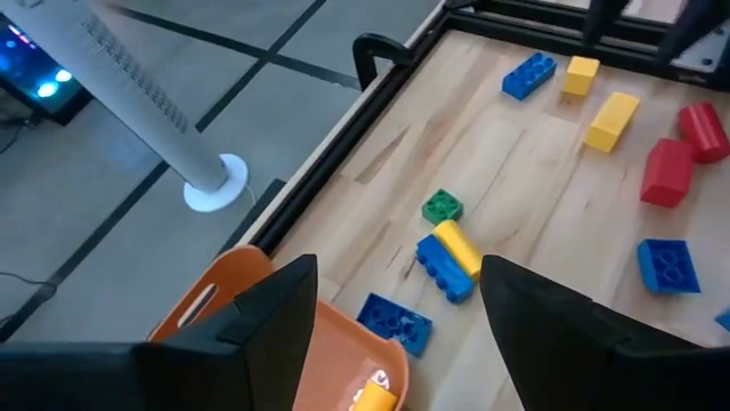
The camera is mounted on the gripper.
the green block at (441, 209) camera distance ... 38.7 cm
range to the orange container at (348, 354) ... 35.0 cm
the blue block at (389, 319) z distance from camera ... 34.1 cm
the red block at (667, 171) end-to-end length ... 6.7 cm
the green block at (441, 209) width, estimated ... 3.5 cm
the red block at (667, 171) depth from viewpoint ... 35.2 cm
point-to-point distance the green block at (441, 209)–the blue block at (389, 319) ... 12.5 cm
